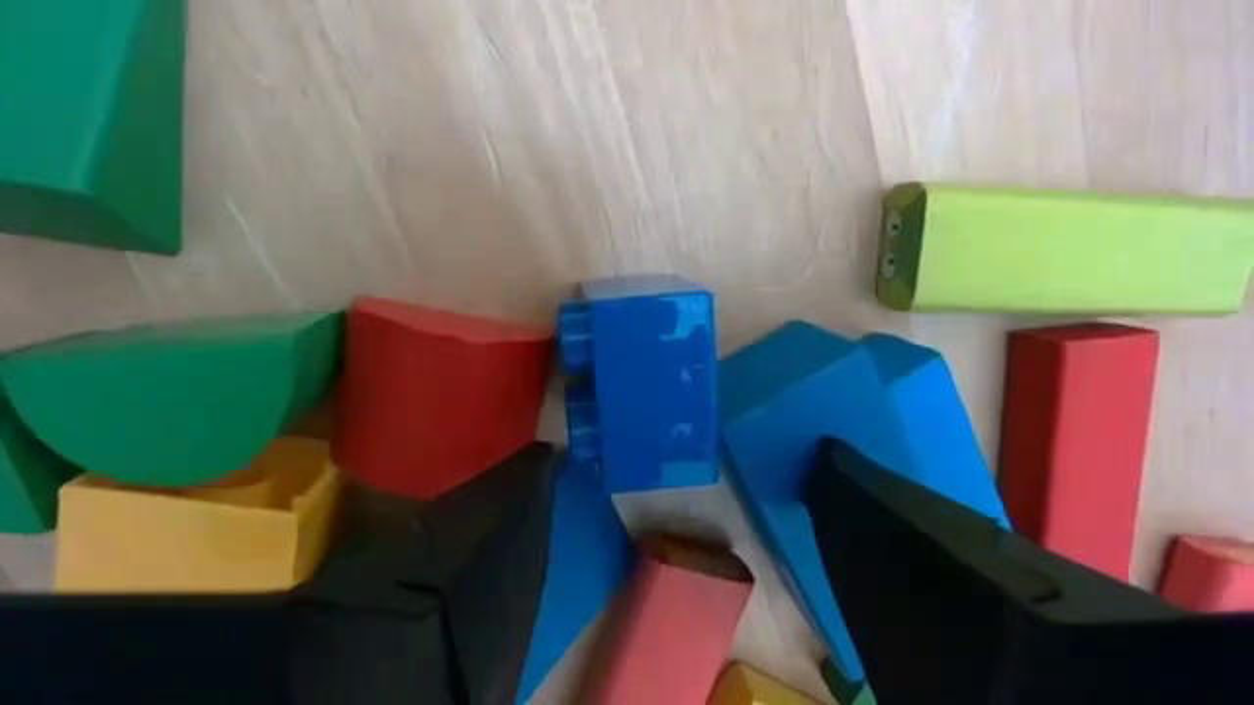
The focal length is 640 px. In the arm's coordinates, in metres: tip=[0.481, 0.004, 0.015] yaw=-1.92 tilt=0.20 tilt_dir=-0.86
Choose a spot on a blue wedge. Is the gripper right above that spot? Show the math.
Blue wedge: pixel (843, 423)
Where the gripper would land: (690, 463)
Error right in the image: about 0.024 m
Error up in the image: about 0.008 m
Image right, in the arm's axes = (cos(yaw), sin(yaw)) = (cos(-1.92), sin(-1.92)) = (-0.342, -0.940)
Image up, in the arm's axes = (-sin(yaw), cos(yaw)) = (0.940, -0.342)
Move = error right * image right + error up * image up = 0.024 * (-0.342, -0.940) + 0.008 * (0.940, -0.342) = (-0.001, -0.025) m
Target = tip + move = (0.481, 0.004) + (-0.001, -0.025) = (0.480, -0.021) m
Distance to move = sqrt((-0.001)^2 + (-0.025)^2) = 0.025 m
Lined up (within 0.02 m)? 0.025 >= 0.02, so no
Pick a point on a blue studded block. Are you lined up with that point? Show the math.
Blue studded block: pixel (641, 382)
Where the gripper would land: (690, 463)
Error right in the image: about -0.010 m
Error up in the image: about 0.016 m
Image right, in the arm's axes = (cos(yaw), sin(yaw)) = (cos(-1.92), sin(-1.92)) = (-0.342, -0.940)
Image up, in the arm's axes = (-sin(yaw), cos(yaw)) = (0.940, -0.342)
Move = error right * image right + error up * image up = -0.010 * (-0.342, -0.940) + 0.016 * (0.940, -0.342) = (0.018, 0.004) m
Target = tip + move = (0.481, 0.004) + (0.018, 0.004) = (0.499, 0.008) m
Distance to move = sqrt(0.018^2 + 0.004^2) = 0.018 m
Lined up (within 0.02 m)? 0.018 < 0.02, so yes
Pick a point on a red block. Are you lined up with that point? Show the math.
Red block: pixel (435, 398)
Where the gripper would land: (690, 463)
Error right in the image: about -0.040 m
Error up in the image: about 0.014 m
Image right, in the arm's axes = (cos(yaw), sin(yaw)) = (cos(-1.92), sin(-1.92)) = (-0.342, -0.940)
Image up, in the arm's axes = (-sin(yaw), cos(yaw)) = (0.940, -0.342)
Move = error right * image right + error up * image up = -0.040 * (-0.342, -0.940) + 0.014 * (0.940, -0.342) = (0.027, 0.033) m
Target = tip + move = (0.481, 0.004) + (0.027, 0.033) = (0.508, 0.037) m
Distance to move = sqrt(0.027^2 + 0.033^2) = 0.043 m
Lined up (within 0.02 m)? 0.043 >= 0.02, so no
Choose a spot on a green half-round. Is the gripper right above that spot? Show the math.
Green half-round: pixel (169, 392)
Where the gripper would land: (690, 463)
Error right in the image: about -0.073 m
Error up in the image: about 0.018 m
Image right, in the arm's axes = (cos(yaw), sin(yaw)) = (cos(-1.92), sin(-1.92)) = (-0.342, -0.940)
Image up, in the arm's axes = (-sin(yaw), cos(yaw)) = (0.940, -0.342)
Move = error right * image right + error up * image up = -0.073 * (-0.342, -0.940) + 0.018 * (0.940, -0.342) = (0.042, 0.062) m
Target = tip + move = (0.481, 0.004) + (0.042, 0.062) = (0.523, 0.066) m
Distance to move = sqrt(0.042^2 + 0.062^2) = 0.075 m
Lined up (within 0.02 m)? 0.075 >= 0.02, so no
